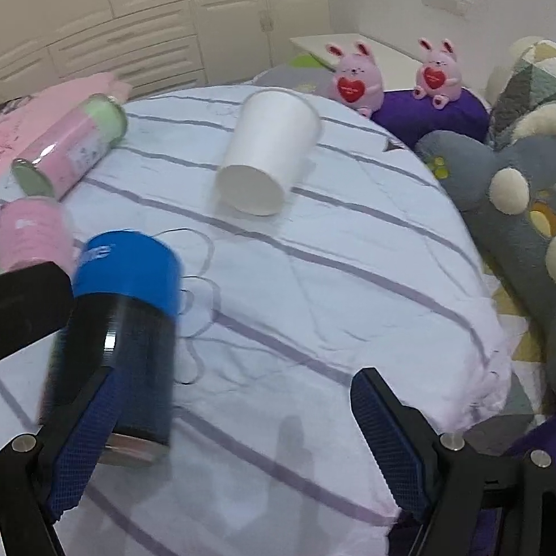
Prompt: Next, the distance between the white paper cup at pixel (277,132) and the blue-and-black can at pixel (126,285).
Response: 155mm

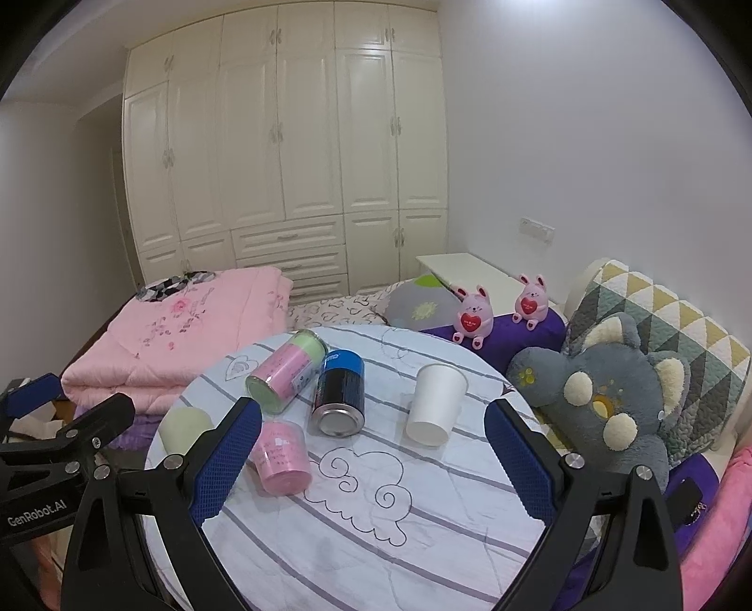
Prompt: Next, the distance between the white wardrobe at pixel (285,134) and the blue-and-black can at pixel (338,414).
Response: 1877mm

